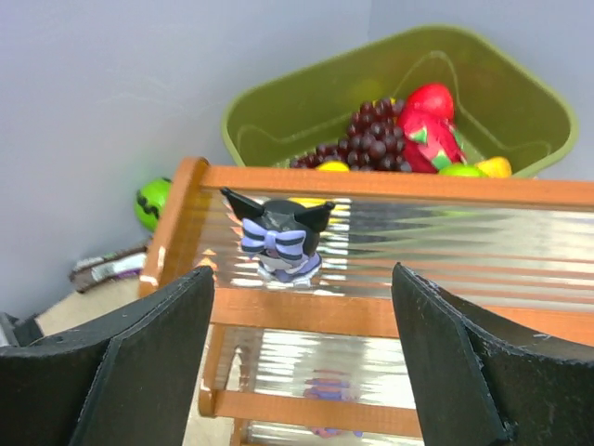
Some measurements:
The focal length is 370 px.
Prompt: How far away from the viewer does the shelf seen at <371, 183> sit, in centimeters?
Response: 22.8

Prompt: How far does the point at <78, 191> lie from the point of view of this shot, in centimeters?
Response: 47.3

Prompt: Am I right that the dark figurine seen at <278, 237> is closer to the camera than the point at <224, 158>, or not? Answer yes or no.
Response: yes

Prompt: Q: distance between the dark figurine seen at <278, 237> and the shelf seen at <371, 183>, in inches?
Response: 3.6

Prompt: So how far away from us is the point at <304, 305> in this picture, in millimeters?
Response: 191

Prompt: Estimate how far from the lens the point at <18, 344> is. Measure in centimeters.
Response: 49.2

